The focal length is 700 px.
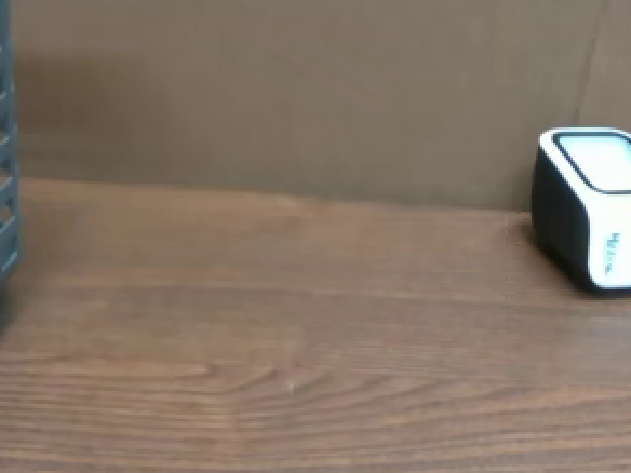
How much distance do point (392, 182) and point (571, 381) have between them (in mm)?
277

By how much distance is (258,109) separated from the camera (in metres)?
0.61

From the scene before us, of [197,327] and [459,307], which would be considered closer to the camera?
[197,327]

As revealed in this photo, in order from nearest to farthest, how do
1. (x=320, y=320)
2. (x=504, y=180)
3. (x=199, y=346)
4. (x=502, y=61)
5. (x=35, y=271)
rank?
(x=199, y=346), (x=320, y=320), (x=35, y=271), (x=502, y=61), (x=504, y=180)

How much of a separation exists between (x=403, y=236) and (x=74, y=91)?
0.30 metres

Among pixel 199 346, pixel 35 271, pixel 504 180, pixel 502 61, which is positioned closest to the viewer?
pixel 199 346

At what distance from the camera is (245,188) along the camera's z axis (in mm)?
641

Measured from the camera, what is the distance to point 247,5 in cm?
57.7

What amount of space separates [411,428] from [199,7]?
0.39 m

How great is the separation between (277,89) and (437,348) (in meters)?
0.28

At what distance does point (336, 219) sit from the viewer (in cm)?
59.0

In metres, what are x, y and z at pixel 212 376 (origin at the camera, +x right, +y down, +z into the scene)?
(-0.057, 0.079, 0.395)

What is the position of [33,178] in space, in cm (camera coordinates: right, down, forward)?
(-24.5, -5.0, 64.7)

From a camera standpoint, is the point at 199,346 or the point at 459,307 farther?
the point at 459,307

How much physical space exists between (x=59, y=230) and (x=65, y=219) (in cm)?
1.8

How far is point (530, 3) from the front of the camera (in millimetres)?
550

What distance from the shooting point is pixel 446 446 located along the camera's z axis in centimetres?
34.7

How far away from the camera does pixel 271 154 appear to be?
62.8 cm

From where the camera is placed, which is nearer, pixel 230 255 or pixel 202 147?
pixel 230 255

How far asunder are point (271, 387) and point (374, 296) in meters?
0.12

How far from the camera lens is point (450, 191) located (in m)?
0.62

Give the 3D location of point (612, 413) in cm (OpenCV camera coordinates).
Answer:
(16.6, 9.9, 37.2)

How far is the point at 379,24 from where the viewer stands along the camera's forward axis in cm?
57.1
